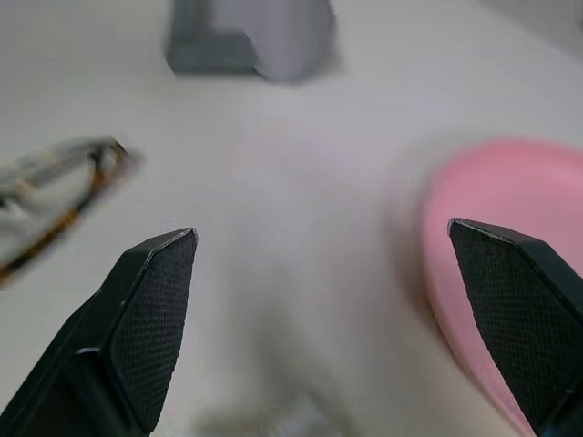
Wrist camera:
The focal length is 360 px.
Depth of point (x=164, y=59) from the viewer (cm)? A rough figure will do.
around 26 cm
the camera and point (x=484, y=277) more than 5 cm apart?
yep
Along the viewing direction, how far away is point (x=290, y=403) (cm)? A rough figure will do.
around 15 cm
Order point (x=543, y=303) and point (x=427, y=336) by distance to the camera: which is closest?
point (x=543, y=303)
